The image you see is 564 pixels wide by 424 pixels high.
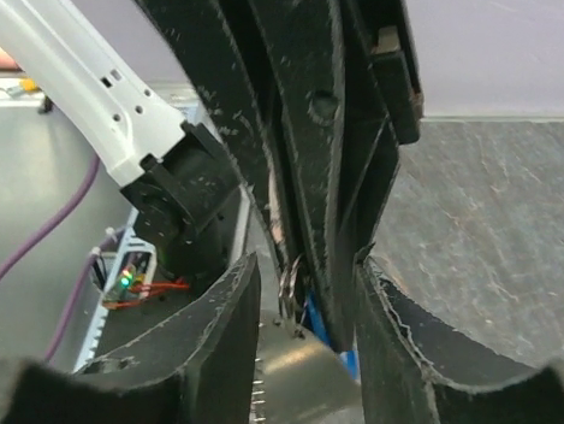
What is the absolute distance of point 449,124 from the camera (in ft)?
2.114

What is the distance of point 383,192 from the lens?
193 mm

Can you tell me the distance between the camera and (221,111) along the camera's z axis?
0.153 metres

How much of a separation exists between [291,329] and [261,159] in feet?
0.185

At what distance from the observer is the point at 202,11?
0.134 metres

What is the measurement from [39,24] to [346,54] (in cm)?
29.7

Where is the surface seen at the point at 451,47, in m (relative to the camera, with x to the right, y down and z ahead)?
(0.223, -0.215, 0.666)

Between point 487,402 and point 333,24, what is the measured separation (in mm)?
107

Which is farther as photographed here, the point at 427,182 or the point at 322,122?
the point at 427,182

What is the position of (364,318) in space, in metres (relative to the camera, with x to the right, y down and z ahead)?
(0.019, 0.024, 0.117)

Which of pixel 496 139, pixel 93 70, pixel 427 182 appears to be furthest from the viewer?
pixel 496 139

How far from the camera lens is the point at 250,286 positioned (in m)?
0.125

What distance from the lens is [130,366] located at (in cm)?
7.3

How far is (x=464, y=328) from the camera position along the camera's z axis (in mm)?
455

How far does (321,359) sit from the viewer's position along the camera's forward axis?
6.91 inches

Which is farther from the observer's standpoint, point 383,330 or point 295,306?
point 295,306

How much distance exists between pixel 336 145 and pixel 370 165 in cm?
4.8

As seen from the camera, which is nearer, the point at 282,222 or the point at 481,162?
the point at 282,222

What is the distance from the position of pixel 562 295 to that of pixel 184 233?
348 millimetres

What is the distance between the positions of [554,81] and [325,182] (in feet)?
2.195

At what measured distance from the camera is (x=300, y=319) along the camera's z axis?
16.9 centimetres

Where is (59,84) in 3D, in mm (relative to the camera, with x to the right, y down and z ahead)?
(-160, -92, 383)

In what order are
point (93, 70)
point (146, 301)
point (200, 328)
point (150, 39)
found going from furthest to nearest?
point (150, 39)
point (146, 301)
point (93, 70)
point (200, 328)
